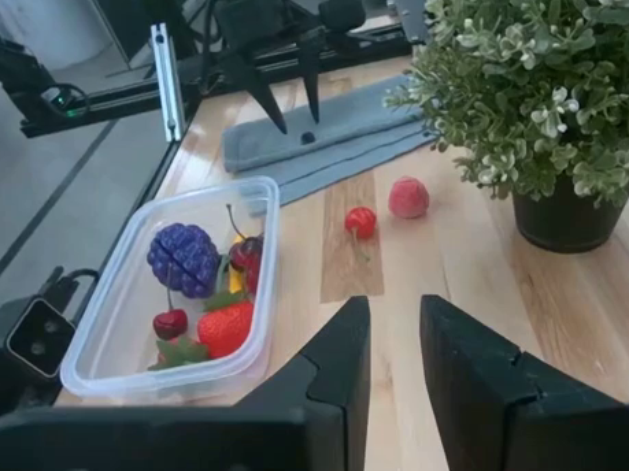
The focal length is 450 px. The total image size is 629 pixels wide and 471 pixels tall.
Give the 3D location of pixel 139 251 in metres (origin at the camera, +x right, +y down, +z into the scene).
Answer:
(-0.130, 0.012, 0.344)

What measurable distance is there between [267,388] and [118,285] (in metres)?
0.283

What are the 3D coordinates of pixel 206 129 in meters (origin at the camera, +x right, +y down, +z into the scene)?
(-0.134, -0.133, 0.574)

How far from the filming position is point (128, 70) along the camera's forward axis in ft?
11.888

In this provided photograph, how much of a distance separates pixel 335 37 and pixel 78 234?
1.893 metres

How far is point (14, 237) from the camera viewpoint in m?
2.249

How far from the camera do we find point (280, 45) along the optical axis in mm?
420

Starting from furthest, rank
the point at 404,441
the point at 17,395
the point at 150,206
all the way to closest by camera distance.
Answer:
the point at 150,206 > the point at 17,395 > the point at 404,441

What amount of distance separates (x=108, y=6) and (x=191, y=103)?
11.650ft

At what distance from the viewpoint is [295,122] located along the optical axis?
0.502 meters

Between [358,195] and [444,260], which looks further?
[358,195]

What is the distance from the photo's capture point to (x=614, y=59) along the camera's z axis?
180 millimetres

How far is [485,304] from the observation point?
0.277 m

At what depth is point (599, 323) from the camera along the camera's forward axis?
0.246 metres

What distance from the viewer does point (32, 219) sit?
7.656ft

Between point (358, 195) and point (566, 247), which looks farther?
point (358, 195)

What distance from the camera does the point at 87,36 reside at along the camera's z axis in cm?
370.6

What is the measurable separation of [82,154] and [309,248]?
2.837m

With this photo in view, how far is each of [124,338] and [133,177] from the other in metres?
2.282

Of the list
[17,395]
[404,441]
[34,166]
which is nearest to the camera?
[404,441]

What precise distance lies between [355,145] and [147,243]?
21.9cm

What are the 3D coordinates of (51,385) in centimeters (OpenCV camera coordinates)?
(-17.7, 10.2, 31.5)
